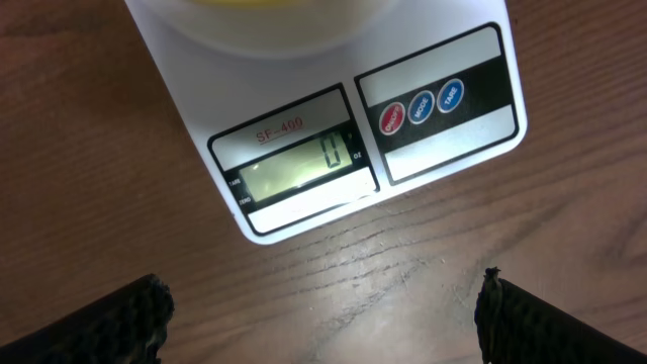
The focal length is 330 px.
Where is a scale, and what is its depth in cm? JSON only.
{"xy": [331, 124], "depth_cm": 15.3}
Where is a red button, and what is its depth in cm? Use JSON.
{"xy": [391, 117], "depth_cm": 15.3}
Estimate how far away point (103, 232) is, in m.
0.182
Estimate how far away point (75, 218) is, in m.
0.180
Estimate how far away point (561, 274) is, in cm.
19.4
